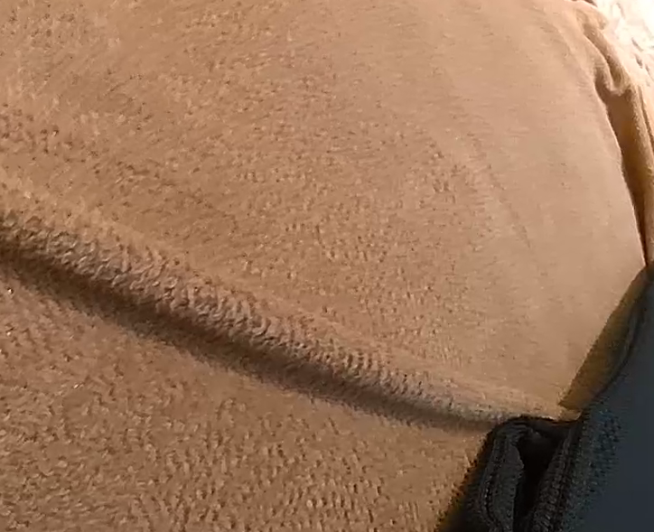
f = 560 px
Question: What's the distance to the point at (577, 298) from the camera position (millimetres)? Roughly is fine.
Answer: approx. 190 millimetres

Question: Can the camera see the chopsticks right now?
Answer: no

Question: Between the point at (561, 397) and the point at (139, 202), which is at greater depth?
Answer: the point at (561, 397)

